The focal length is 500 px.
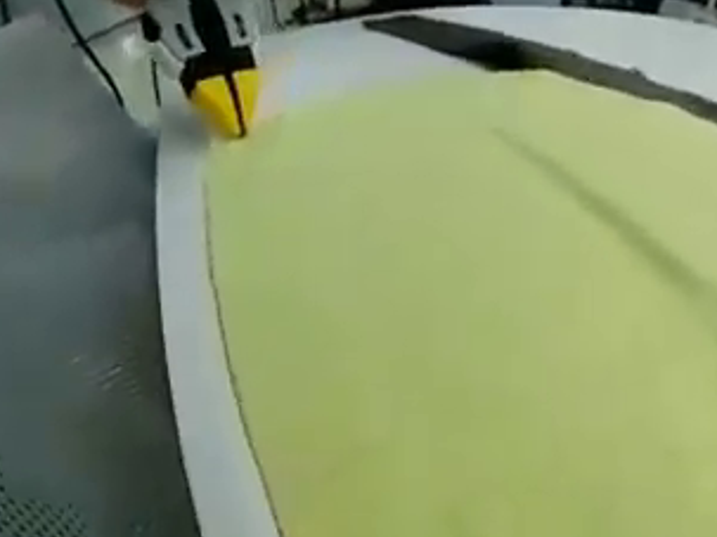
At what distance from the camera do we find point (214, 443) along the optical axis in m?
0.15

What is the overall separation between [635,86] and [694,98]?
5.7 centimetres

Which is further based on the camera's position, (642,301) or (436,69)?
(436,69)

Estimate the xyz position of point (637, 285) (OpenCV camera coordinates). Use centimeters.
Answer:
(11.3, 0.3, 18.4)

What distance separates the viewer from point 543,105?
0.33 metres

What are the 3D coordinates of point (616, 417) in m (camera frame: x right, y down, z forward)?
(0.081, 0.045, 0.138)

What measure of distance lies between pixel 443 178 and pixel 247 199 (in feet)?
0.34

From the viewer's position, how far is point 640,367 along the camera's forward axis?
0.497 ft

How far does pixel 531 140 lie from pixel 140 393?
9.82 inches

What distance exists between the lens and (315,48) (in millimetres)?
526

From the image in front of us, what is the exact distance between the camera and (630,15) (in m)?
0.74

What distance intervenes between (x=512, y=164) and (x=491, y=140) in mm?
31

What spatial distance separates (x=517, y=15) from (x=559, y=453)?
68.5 centimetres

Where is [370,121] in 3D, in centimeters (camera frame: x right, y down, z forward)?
(0.5, -9.9, 32.8)

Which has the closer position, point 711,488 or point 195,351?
point 711,488

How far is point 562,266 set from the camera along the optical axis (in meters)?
0.20

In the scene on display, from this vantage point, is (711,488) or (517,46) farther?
(517,46)

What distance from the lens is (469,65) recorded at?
1.415 ft

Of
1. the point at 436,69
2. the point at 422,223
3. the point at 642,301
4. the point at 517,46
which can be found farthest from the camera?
the point at 517,46

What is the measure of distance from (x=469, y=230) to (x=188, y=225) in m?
0.15

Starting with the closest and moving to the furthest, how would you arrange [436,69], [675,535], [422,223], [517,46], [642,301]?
[675,535]
[642,301]
[422,223]
[436,69]
[517,46]

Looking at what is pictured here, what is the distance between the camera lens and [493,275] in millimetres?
195

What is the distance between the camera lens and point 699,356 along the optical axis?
0.15m
